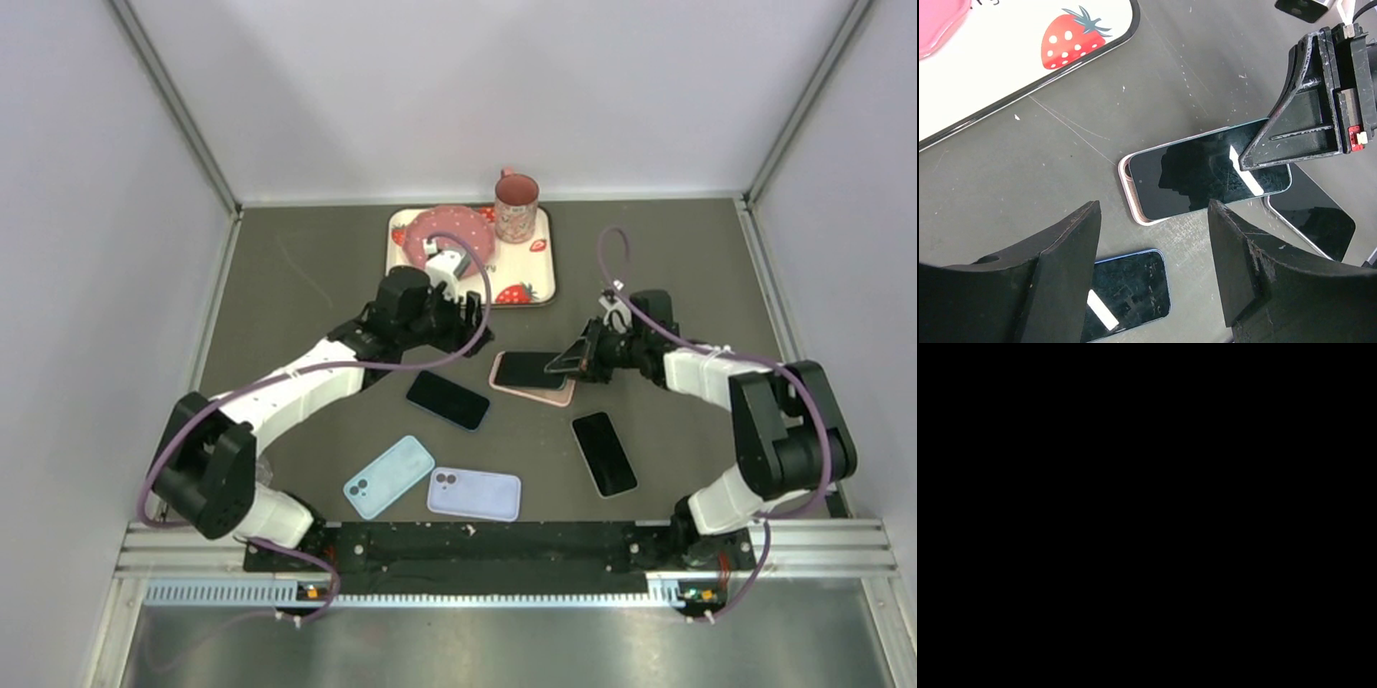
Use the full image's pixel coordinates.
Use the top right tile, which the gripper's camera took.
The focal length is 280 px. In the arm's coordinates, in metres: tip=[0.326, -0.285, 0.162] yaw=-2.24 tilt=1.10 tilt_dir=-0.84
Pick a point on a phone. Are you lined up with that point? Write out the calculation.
Phone: pixel (1205, 171)
Going straight down, the gripper lands at: (1109, 217)
Gap right in the image ≈ 0.082 m
Gap up in the image ≈ 0.043 m
Image right, in the arm's axes = (cos(yaw), sin(yaw)) = (cos(-2.24), sin(-2.24)) = (-0.620, -0.784)
Image up, in the arm's axes = (-sin(yaw), cos(yaw)) = (0.784, -0.620)
Move = gap right × image right + gap up × image up = 0.082 × (-0.620, -0.784) + 0.043 × (0.784, -0.620) = (-0.017, -0.091) m
Target = tip + move = (0.326, -0.285) + (-0.017, -0.091) = (0.309, -0.376) m
Length of the move = √((-0.017)² + (-0.091)²) = 0.093 m
Lined up (within 0.02 m)? 0.093 ≥ 0.02, so no
